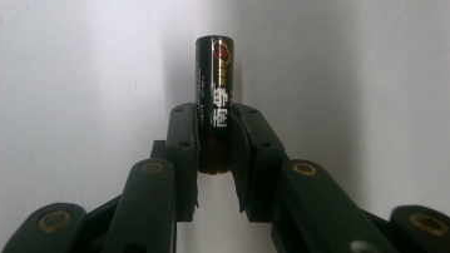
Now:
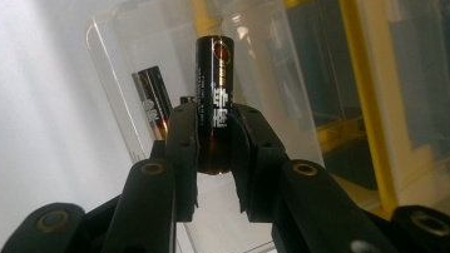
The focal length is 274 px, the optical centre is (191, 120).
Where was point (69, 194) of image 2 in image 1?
out of view
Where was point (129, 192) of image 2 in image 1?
on the gripper
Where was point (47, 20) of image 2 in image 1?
hidden
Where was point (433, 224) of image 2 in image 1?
on the gripper
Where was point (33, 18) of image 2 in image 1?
hidden
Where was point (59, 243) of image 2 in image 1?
on the gripper
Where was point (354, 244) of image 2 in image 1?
on the gripper
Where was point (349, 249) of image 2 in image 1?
on the gripper
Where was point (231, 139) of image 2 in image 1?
on the gripper
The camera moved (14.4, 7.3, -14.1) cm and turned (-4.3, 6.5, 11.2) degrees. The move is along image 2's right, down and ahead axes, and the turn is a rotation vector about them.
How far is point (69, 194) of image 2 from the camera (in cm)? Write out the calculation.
Match in image 1: out of view, so can't triangulate
Depth ≈ 29.6 cm
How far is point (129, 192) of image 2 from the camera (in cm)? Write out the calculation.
Match in image 1: it moves with the camera, so can't triangulate
Depth ≈ 6.3 cm
